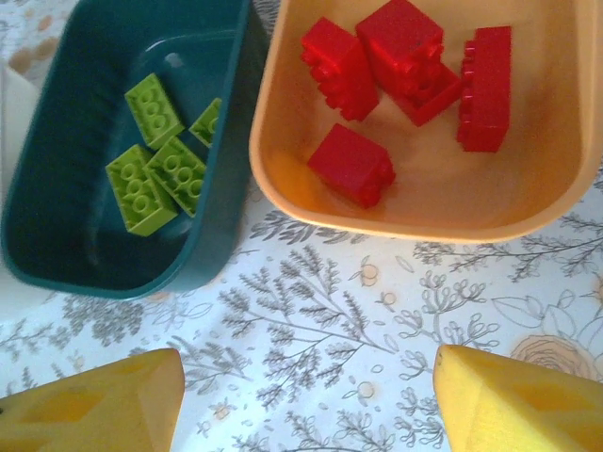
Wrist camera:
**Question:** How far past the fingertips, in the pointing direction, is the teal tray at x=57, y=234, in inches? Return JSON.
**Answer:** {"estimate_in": 7.2}

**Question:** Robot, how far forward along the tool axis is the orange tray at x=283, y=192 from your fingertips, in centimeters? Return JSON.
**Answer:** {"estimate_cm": 11.8}

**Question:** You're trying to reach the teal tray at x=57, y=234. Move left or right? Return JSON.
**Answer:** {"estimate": "left"}

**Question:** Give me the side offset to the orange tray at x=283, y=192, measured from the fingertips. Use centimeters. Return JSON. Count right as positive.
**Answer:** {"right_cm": -1.2}

